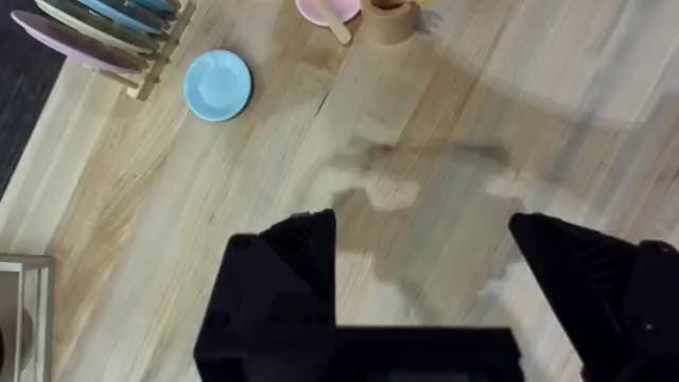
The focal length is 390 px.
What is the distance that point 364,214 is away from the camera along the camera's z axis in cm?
40.5

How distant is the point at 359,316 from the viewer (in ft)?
1.32

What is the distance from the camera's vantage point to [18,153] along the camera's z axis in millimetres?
1457

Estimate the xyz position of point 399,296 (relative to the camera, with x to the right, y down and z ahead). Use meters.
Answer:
(0.065, 0.104, 0.397)

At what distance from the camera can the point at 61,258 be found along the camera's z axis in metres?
0.46

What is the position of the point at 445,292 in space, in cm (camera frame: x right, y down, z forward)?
(11.0, 9.8, 39.0)

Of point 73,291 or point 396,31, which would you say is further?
point 73,291

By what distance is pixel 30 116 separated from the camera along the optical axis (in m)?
1.46

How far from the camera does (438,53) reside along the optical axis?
39.7 centimetres

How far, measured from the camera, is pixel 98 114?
460 mm

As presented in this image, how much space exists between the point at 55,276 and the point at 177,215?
17.5 cm

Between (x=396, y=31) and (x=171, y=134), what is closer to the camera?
(x=396, y=31)

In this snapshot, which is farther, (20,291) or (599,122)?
(20,291)

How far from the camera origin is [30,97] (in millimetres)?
1458

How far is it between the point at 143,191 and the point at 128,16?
0.612 ft

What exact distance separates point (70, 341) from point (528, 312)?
513 millimetres

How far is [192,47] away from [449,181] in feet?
1.06

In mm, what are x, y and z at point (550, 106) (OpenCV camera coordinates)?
(209, -87, 379)

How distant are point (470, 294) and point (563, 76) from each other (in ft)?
0.76

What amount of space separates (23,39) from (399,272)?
1778 millimetres

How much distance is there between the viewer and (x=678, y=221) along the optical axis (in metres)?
0.36
